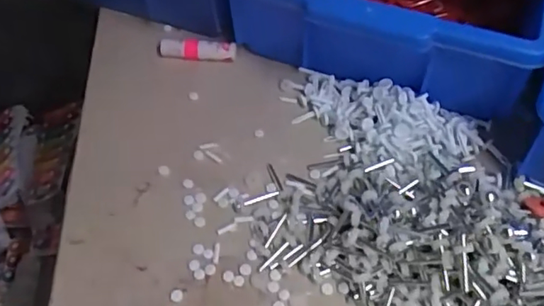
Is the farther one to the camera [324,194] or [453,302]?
[324,194]

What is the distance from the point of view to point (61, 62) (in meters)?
1.127

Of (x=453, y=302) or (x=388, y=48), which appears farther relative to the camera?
(x=388, y=48)

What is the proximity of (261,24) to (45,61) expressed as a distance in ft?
2.737

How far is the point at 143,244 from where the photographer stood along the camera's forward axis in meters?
0.390

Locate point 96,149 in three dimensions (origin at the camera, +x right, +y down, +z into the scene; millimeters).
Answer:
(-137, -4, 434)

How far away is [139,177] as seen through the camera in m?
0.420

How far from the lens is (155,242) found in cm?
39.1

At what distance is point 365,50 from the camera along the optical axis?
0.405 metres

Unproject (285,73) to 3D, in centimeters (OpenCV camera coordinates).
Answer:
(1.3, -7.1, 47.4)

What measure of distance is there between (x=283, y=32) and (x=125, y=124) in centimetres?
14.9

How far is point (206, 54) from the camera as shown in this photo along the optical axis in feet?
1.567

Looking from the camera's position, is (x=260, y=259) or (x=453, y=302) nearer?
(x=453, y=302)

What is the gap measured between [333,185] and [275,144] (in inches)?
2.45

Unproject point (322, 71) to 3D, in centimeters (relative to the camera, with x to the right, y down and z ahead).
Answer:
(4.4, -7.1, 46.4)

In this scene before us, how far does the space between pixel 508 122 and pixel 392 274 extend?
0.525 ft

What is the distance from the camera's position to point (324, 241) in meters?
0.376

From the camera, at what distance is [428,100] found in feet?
1.387

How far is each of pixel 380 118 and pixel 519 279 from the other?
0.151 m

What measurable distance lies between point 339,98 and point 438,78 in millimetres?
82

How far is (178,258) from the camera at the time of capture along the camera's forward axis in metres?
0.384
